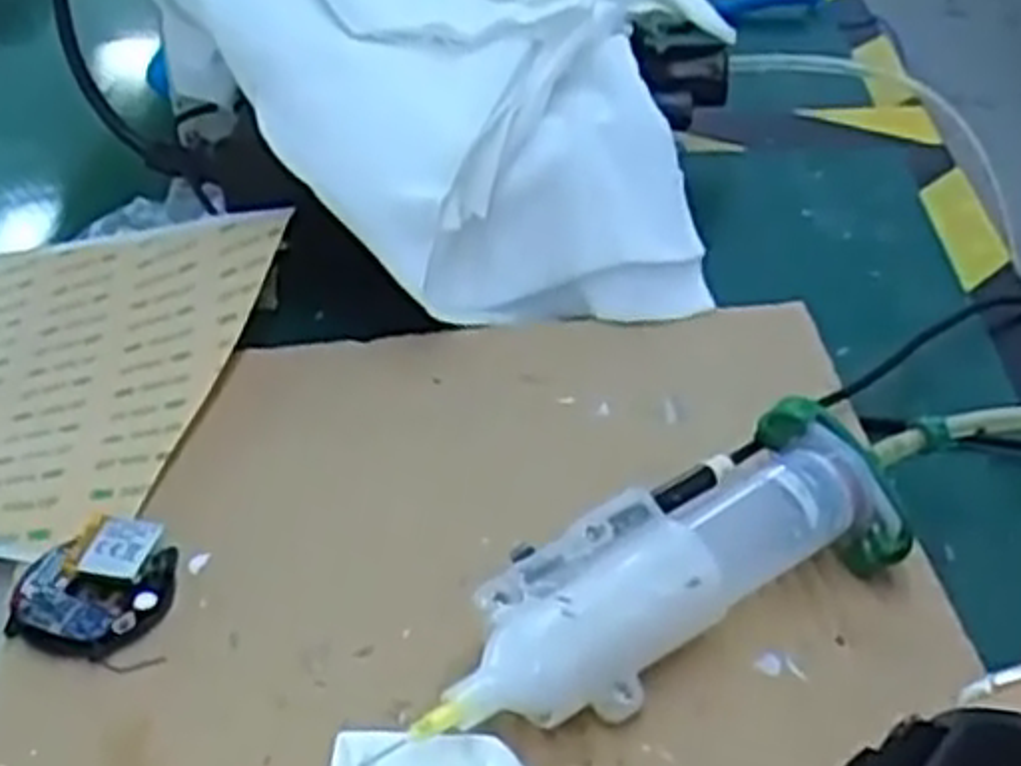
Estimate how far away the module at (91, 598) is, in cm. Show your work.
Edges: (21, 638), (174, 546)
Physical size ≈ 4.9 cm
Apparent size = √((174 - 21)² + (638 - 546)²) = 179 px
Focal length ≈ 1290 px
Depth = focal length × physical size / apparent size = 1290 × 4.9 / 179 = 35.3 cm
